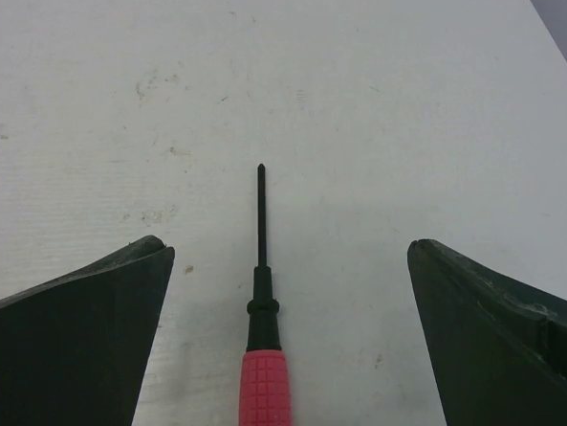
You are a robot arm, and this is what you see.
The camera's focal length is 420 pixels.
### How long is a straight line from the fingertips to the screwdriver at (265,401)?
approx. 0.070 meters

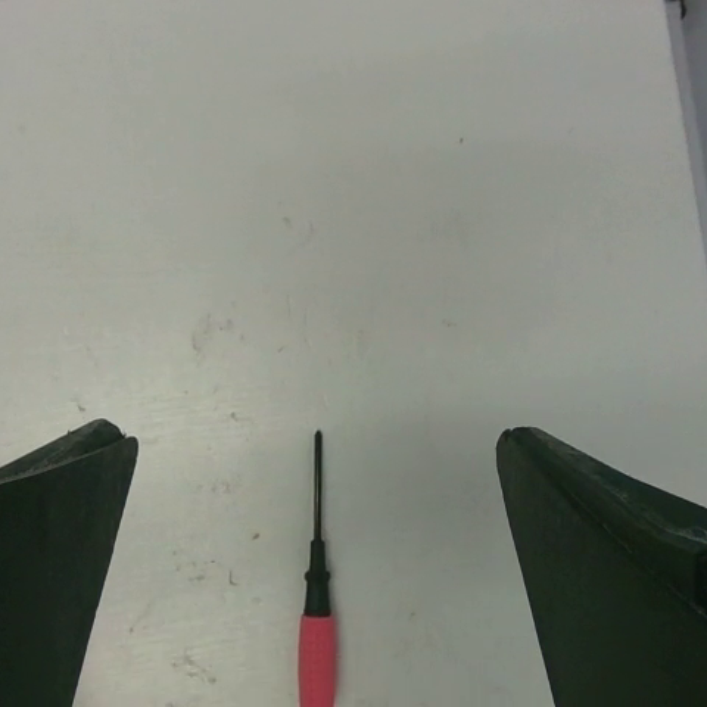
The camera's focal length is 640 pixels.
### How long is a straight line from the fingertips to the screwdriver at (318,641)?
approx. 0.259 meters

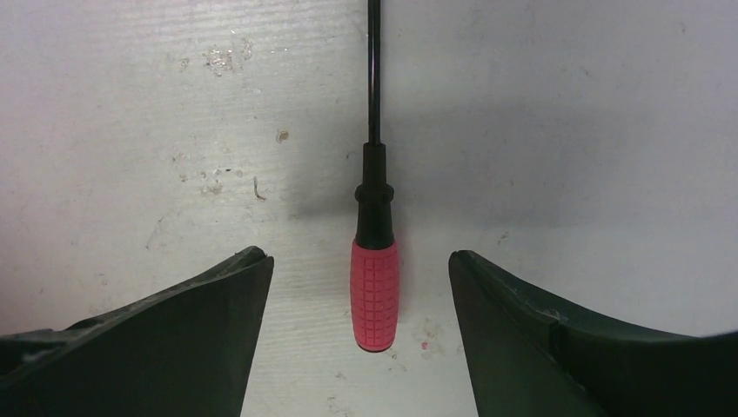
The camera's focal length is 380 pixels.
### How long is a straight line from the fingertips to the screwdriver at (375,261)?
approx. 0.010 meters

